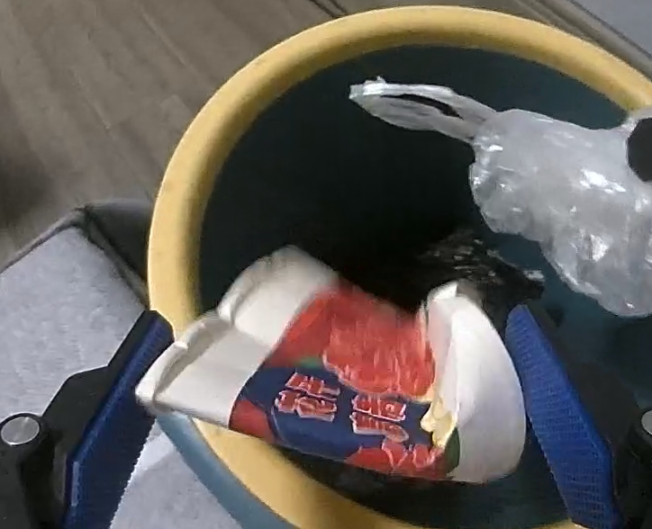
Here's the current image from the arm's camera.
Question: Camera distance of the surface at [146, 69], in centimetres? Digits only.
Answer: 60.7

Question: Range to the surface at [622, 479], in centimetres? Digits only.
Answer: 6.5

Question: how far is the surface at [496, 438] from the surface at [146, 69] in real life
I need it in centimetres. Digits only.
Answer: 61.8

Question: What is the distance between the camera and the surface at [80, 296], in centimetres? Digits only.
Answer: 22.2

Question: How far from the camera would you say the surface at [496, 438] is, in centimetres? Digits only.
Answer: 10.8

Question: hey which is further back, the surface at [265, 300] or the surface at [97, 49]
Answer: surface at [97, 49]

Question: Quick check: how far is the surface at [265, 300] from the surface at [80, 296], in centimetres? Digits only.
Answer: 12.7

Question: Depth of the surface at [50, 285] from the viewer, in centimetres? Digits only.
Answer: 22.4

